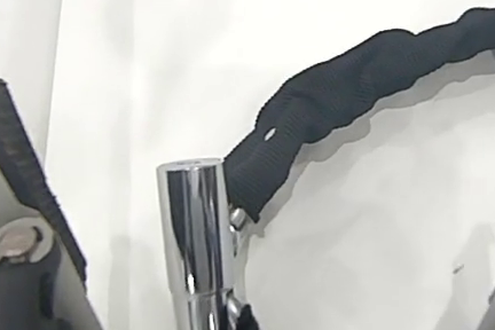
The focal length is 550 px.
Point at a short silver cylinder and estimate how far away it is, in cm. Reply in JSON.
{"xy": [193, 189], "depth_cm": 13.7}
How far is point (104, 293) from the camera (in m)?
0.174
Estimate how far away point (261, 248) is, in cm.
17.5
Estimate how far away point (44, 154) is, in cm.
20.4
